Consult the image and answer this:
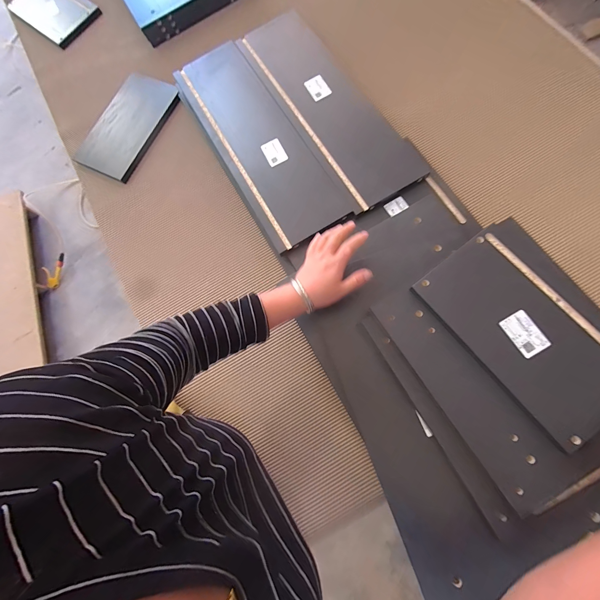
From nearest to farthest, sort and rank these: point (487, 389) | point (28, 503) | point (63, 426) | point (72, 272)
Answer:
point (28, 503) < point (63, 426) < point (487, 389) < point (72, 272)

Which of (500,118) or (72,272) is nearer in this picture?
(500,118)

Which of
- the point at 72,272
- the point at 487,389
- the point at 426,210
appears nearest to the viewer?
the point at 487,389

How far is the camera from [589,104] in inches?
25.81

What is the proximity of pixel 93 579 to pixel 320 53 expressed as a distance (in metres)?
0.936

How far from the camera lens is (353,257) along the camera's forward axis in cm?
53.4

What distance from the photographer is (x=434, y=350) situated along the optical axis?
1.499 feet

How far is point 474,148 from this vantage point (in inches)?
31.22

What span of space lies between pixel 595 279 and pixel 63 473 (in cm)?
93.9

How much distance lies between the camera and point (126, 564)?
15.3cm

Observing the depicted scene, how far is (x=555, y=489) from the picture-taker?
0.387 metres

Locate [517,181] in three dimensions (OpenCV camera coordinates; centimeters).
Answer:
(57.8, -31.6, 76.9)

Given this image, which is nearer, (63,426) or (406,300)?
(63,426)

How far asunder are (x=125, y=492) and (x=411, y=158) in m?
0.896

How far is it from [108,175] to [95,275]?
1096mm

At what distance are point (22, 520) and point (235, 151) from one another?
67.1 cm

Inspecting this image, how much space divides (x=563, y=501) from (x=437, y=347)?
0.253 meters

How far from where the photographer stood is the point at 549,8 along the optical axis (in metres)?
1.503

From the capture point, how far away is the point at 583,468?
39.4cm

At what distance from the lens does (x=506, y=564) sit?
1.331 feet

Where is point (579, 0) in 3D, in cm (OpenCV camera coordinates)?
(141.9, -151.8, 146.6)

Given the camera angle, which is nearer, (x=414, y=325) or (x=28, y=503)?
(x=28, y=503)

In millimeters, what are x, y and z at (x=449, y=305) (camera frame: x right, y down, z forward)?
(234, 9, 451)
